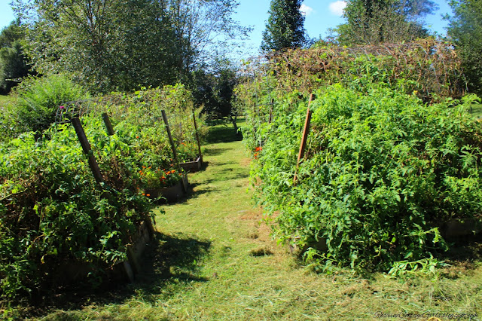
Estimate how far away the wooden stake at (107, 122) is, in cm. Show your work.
Opposite edges: (103, 112), (112, 135)
True size ≈ 32.3 cm
Size in the image = sqrt((112 - 103)^2 + (135 - 112)^2) = 25 px
Focal length ≈ 320 px
Distance = focal length * true size / size in the image = 320 * 32.3 / 25 = 413.4 cm
